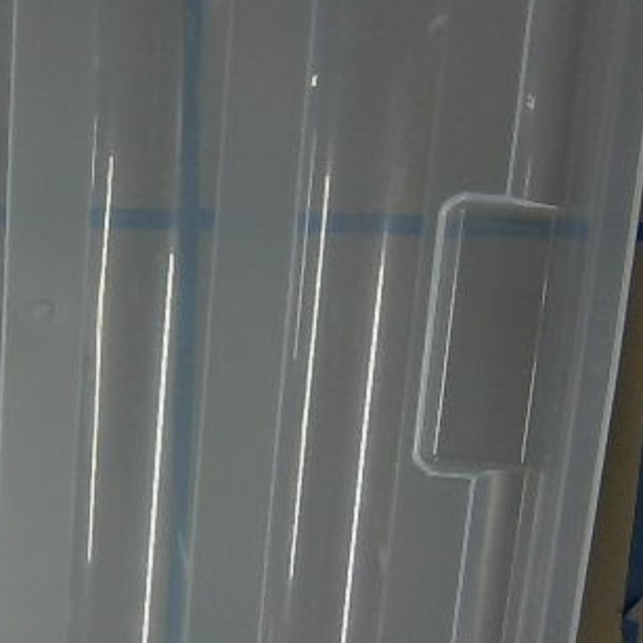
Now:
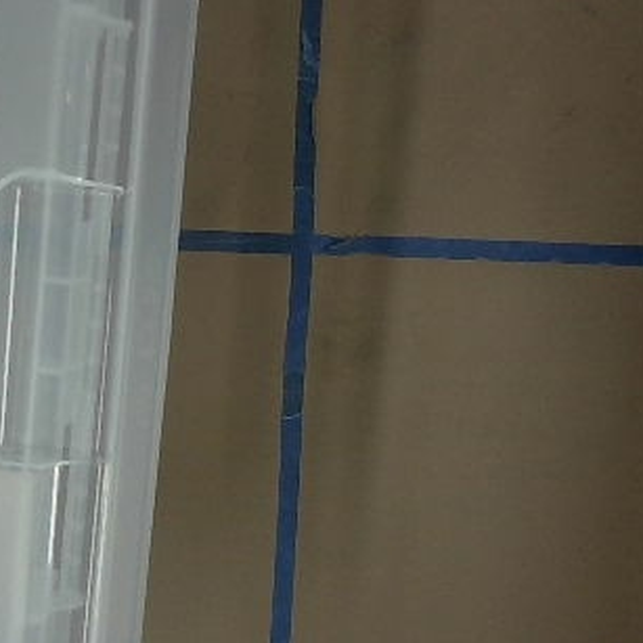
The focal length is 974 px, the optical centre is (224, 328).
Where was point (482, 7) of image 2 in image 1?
out of view
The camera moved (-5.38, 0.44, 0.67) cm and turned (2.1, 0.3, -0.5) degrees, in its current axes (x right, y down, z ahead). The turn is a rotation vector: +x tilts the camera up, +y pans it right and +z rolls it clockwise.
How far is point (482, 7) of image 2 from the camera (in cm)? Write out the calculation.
In image 1: out of view, so can't triangulate
Depth by eye ≈ 45.1 cm
